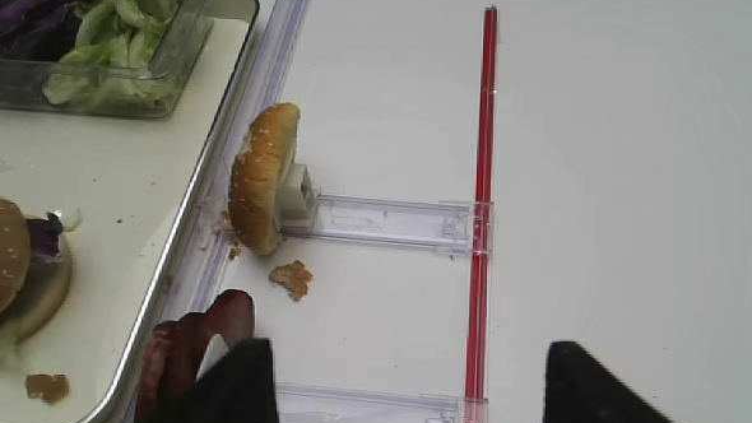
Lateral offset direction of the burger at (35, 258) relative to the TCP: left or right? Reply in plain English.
To line up with the burger at (35, 258), the gripper must shift left.
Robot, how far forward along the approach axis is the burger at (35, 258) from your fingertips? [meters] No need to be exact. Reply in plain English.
For the fingertips to be even with the burger at (35, 258), the arm must advance 0.22 m.
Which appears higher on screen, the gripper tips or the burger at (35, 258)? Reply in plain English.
In the image, the burger at (35, 258) appears higher than the gripper tips.
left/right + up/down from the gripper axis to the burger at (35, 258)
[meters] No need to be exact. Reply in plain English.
Aligning the claw with the burger at (35, 258) in the gripper's own frame takes 0.21 m left and 0.08 m down.
